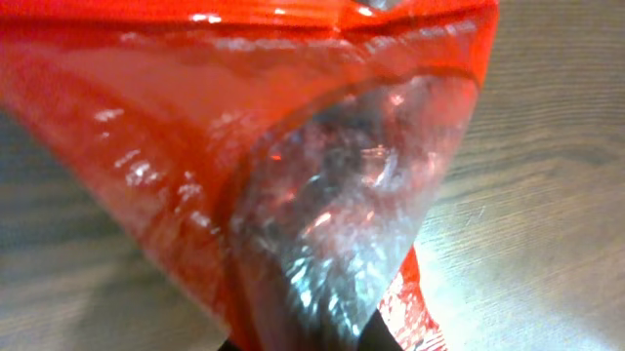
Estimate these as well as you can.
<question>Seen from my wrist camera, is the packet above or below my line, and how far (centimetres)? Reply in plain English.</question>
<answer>According to the wrist camera, the packet sits relative to the claw's center line at 4.4 centimeters up.</answer>
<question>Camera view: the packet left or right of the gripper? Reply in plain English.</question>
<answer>The side of the gripper that the packet is on is the left.</answer>
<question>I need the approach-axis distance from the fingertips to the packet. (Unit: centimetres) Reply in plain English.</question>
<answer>The approach depth from the fingertips to the packet is about 3.0 centimeters.</answer>
